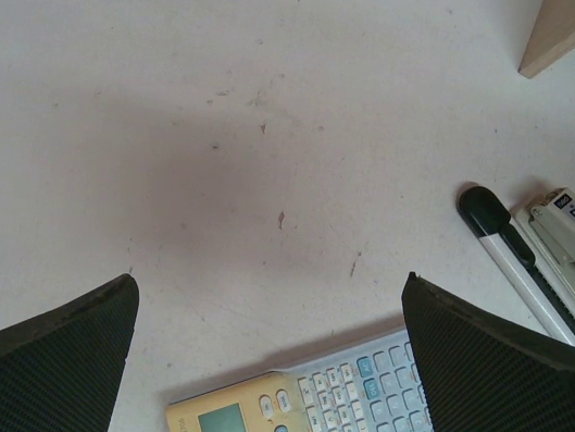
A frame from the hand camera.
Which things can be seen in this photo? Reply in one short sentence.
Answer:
There is a calculator, a stapler, a white and black pen-like tool, a piece of wood and two dark gripper fingers.
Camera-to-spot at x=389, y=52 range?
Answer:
The spot at x=389, y=52 sits 32.2 cm from the camera.
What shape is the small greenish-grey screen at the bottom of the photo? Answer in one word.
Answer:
Rectangular
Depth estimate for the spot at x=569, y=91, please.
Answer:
The spot at x=569, y=91 appears at a camera distance of 34.7 cm.
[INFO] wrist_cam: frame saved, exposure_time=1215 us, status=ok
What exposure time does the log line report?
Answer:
1215 us
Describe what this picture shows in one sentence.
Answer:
A gripper's two dark fingers reach over a scuffed white surface, with a calculator at the bottom and a few other items along the right side.
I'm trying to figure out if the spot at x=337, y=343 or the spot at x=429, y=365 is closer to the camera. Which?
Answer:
Comparing the spot at x=337, y=343 and the spot at x=429, y=365, the smaller distance from the camera belongs to the spot at x=429, y=365.
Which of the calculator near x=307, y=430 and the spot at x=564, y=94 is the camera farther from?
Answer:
From the camera's viewpoint, the farther of the calculator near x=307, y=430 and the spot at x=564, y=94 is the spot at x=564, y=94.
